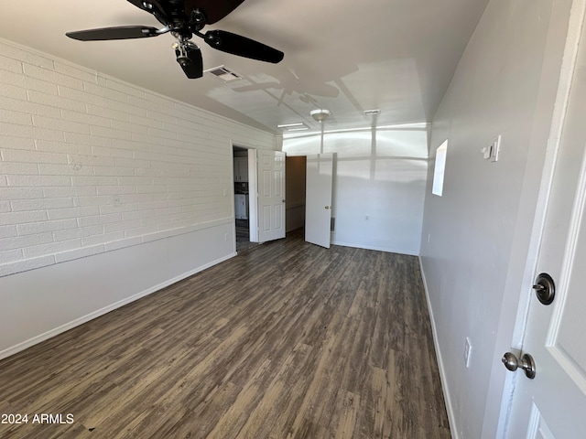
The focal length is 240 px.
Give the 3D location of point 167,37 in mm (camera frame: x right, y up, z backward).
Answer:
(-954, 1385, -1782)

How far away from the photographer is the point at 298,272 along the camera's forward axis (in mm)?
3746

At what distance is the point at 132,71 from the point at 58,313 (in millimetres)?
2455

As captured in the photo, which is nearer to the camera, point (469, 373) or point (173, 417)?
point (469, 373)

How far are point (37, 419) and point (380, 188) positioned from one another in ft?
16.6

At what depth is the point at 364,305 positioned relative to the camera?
278 cm

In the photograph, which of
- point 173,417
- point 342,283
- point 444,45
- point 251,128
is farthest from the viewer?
point 251,128

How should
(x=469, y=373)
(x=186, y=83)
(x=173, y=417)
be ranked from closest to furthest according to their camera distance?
(x=469, y=373) < (x=173, y=417) < (x=186, y=83)

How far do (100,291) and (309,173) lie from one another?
4.08 metres

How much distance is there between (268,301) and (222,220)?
1.85 metres

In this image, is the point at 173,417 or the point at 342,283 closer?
the point at 173,417

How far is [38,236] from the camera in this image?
207 centimetres

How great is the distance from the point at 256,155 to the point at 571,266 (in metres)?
4.71

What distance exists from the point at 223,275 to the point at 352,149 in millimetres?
3528

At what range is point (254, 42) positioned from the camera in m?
1.47

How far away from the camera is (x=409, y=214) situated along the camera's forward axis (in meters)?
4.58

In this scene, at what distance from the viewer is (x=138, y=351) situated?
6.61ft

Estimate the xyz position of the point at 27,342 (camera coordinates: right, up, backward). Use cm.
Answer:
(-230, -107, -204)

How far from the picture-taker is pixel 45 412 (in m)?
1.49

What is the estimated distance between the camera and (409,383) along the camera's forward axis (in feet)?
5.66

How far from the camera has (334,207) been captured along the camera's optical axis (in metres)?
5.27

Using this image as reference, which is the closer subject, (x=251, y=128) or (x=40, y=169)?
(x=40, y=169)

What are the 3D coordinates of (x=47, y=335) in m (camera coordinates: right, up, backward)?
(-2.24, -1.06, -2.14)
